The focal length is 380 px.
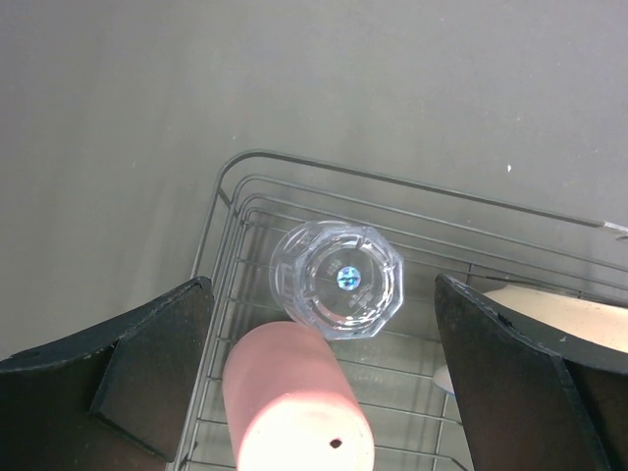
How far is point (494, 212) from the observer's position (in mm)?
365

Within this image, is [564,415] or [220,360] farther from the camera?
[220,360]

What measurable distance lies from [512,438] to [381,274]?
136 mm

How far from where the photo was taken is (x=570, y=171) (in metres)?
0.386

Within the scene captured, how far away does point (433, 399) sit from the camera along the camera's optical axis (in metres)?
0.339

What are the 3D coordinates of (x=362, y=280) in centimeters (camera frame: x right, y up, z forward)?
(2.5, -2.5, 21.9)

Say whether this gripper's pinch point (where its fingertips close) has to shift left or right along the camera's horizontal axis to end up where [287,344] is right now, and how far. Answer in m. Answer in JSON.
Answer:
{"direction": "left", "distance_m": 0.020}

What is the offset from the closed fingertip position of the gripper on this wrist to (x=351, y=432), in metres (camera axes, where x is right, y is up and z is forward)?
(0.014, -0.068, 0.021)

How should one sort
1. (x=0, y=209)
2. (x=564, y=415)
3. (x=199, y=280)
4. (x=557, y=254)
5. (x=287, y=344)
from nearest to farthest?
(x=564, y=415) → (x=199, y=280) → (x=287, y=344) → (x=0, y=209) → (x=557, y=254)

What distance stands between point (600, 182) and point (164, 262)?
0.430 m

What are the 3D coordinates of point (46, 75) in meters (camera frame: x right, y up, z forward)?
(-0.210, 0.124, 0.292)

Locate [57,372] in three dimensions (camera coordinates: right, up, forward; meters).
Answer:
(-0.045, -0.023, 0.065)

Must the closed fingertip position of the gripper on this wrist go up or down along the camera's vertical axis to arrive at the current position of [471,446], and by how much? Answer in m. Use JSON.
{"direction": "down", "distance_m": 0.043}

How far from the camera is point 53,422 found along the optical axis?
64 mm

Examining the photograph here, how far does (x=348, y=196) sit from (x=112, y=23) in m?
0.238

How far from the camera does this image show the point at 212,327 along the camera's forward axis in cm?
30.4

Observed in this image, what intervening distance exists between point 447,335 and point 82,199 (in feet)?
0.929

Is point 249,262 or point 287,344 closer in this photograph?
point 287,344

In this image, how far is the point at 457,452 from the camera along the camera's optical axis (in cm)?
34.1

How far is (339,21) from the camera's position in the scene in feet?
1.129

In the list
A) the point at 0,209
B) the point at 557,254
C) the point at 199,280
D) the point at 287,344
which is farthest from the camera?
the point at 557,254

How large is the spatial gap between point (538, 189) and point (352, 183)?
19.2 centimetres

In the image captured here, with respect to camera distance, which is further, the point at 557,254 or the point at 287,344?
the point at 557,254

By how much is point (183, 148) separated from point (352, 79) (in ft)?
0.526

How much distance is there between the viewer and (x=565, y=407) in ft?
0.220

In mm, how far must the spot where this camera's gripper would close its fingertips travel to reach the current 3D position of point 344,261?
69

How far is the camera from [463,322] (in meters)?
0.117
